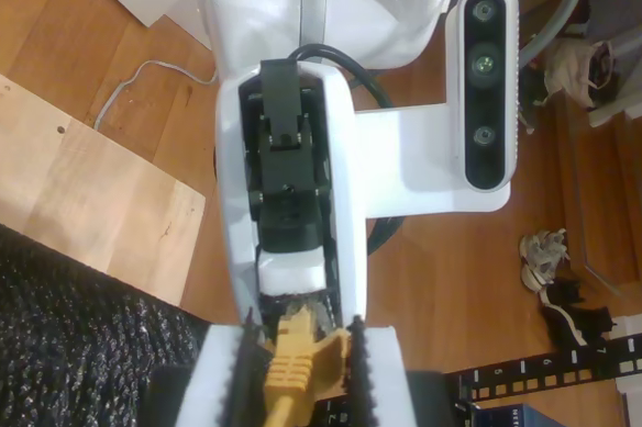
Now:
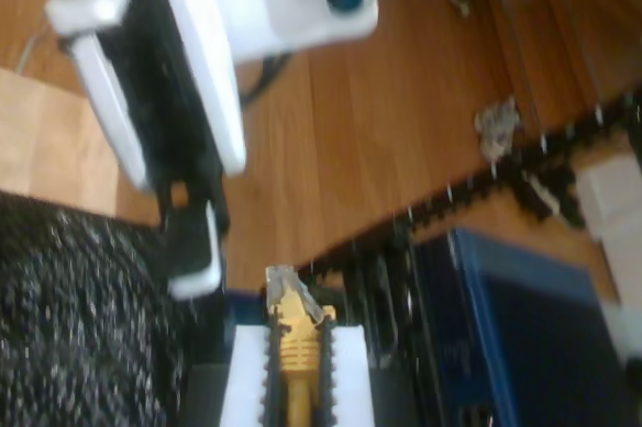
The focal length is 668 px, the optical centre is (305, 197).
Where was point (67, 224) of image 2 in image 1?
[144, 315]
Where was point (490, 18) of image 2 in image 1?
[554, 144]
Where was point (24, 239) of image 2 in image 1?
[103, 323]
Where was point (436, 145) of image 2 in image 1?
[479, 260]
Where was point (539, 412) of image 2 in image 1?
out of view
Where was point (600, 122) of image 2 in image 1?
out of view
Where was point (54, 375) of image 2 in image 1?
out of view
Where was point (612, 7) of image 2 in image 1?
out of view
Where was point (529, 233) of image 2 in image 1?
hidden
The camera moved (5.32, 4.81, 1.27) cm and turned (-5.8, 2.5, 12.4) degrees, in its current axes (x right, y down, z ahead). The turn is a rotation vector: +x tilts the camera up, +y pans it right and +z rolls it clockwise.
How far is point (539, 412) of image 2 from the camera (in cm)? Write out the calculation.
In image 1: out of view, so can't triangulate
Depth by eye: about 50.6 cm
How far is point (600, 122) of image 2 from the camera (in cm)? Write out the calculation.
In image 1: out of view, so can't triangulate
Depth by eye: about 48.3 cm
